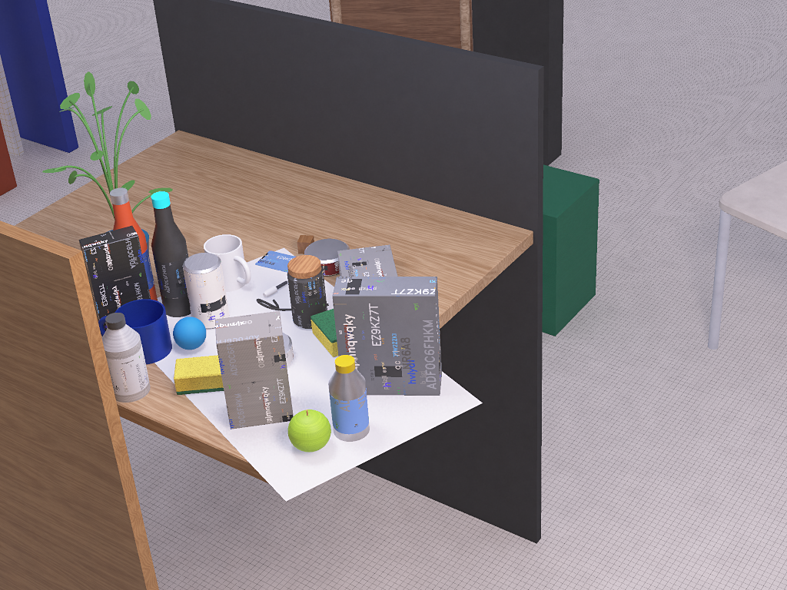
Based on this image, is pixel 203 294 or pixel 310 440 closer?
pixel 310 440

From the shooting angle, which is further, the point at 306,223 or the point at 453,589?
the point at 453,589

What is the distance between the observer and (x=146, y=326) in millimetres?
2131

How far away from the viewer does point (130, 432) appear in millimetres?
3327

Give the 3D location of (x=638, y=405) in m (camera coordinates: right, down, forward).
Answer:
(0.630, 0.284, 3.298)

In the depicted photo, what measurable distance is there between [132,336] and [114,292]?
0.595 feet

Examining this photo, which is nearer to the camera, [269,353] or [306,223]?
[269,353]

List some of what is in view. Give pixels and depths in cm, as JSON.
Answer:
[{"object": "box", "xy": [390, 332], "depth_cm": 198.9}, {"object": "bottle", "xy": [348, 401], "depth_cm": 192.5}]

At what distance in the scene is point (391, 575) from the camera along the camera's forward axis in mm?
2852

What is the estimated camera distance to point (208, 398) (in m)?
2.08

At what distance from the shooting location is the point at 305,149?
8.901 feet

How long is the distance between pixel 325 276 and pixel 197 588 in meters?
0.90

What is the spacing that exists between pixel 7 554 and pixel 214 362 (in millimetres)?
436

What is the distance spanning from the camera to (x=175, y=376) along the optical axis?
6.812ft

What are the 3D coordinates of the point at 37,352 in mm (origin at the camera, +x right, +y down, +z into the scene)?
(-444, 71, 1595)

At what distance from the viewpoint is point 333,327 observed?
2.16 m

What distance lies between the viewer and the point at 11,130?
4.64 metres

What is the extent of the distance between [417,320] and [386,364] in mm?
100
